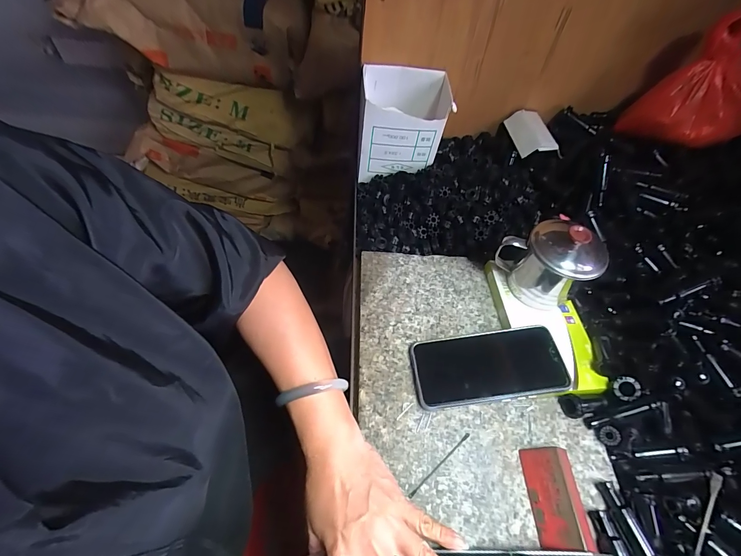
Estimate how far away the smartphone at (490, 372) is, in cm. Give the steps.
Edge pixels: (413, 379), (562, 358)
True size across the view ≈ 16.5 cm
Apparent size = sqrt((562 - 413)^2 + (379 - 358)^2) = 150 px
Focal length ≈ 340 px
Depth = focal length * true size / apparent size = 340 * 16.5 / 150 = 37.4 cm
